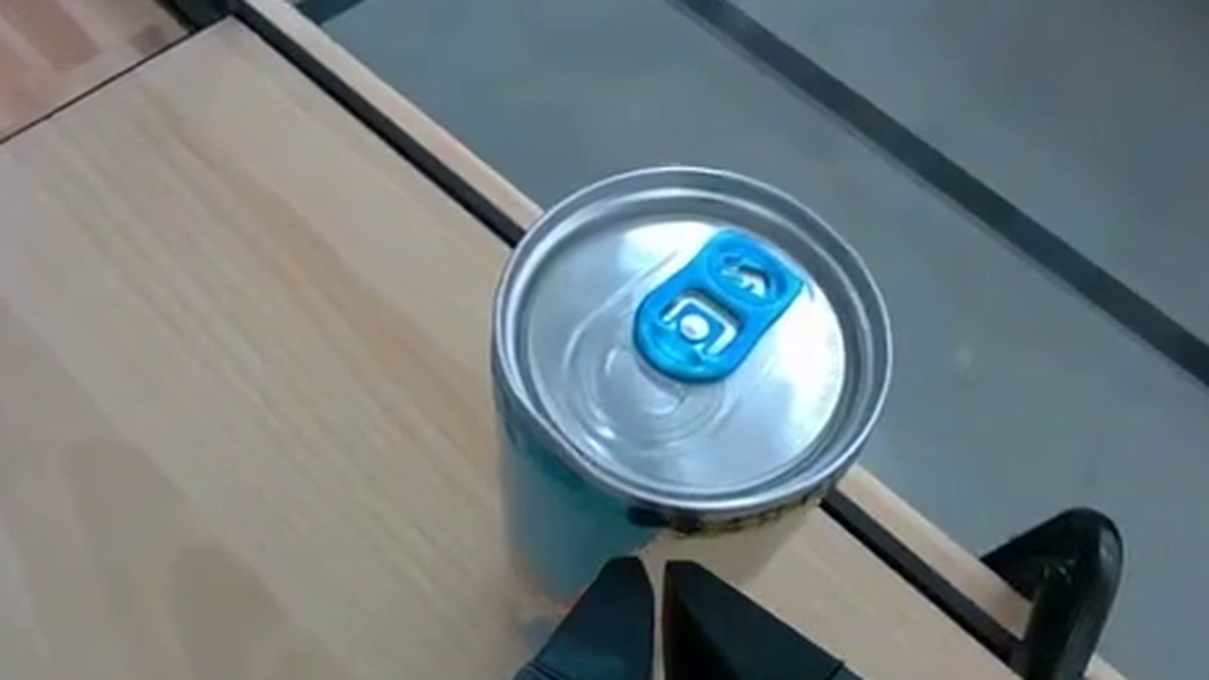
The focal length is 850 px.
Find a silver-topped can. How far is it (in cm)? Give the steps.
Pixel: (692, 351)
Edges: (496, 402), (890, 349)
Size in the image = √((890 − 496)² + (402 − 349)²) = 398 px
True size ≈ 5.1 cm
Depth = focal length × true size / size in the image = 850 × 5.1 / 398 = 10.9 cm
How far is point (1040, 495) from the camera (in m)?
1.222
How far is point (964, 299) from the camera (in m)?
1.353
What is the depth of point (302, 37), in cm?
34.7
